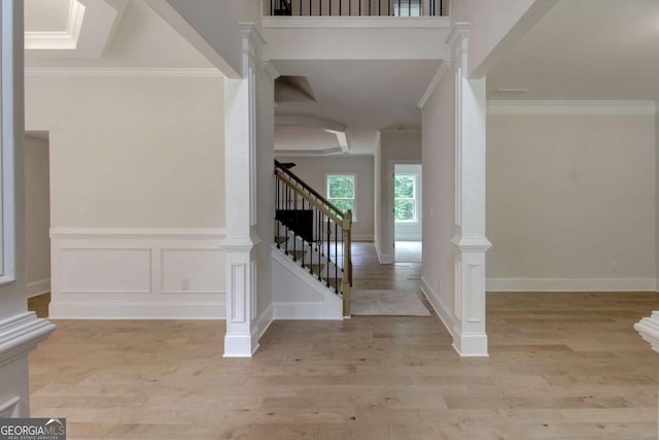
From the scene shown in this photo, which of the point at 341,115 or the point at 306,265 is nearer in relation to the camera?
the point at 306,265

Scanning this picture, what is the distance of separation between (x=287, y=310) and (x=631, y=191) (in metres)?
5.02

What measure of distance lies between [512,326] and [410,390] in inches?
71.1

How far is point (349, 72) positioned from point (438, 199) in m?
1.66

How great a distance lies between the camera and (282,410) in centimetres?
211

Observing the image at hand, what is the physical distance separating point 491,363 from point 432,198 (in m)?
2.02

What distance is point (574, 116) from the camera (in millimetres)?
4914

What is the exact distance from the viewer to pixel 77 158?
12.5 feet

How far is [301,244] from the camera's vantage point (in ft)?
15.0

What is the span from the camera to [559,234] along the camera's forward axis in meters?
4.97

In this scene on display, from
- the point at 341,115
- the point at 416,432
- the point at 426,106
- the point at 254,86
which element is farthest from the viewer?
the point at 341,115

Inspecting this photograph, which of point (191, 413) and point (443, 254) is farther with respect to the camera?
point (443, 254)

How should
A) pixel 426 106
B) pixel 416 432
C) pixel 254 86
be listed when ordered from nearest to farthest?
1. pixel 416 432
2. pixel 254 86
3. pixel 426 106

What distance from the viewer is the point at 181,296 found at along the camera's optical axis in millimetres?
3857

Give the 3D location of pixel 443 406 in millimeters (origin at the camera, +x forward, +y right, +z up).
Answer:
(2152, 696, -1140)

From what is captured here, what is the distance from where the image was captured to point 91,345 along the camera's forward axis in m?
3.12

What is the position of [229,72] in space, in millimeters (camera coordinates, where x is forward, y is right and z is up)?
(2744, -783, 1149)

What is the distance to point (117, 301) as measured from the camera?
385cm

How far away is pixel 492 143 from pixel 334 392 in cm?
413

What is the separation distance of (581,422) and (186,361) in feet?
8.80

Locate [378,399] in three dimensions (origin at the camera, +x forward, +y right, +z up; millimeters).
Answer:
(2225, 309, -1133)

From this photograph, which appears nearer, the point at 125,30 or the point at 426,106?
the point at 125,30

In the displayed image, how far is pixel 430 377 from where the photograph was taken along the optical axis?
2.51m
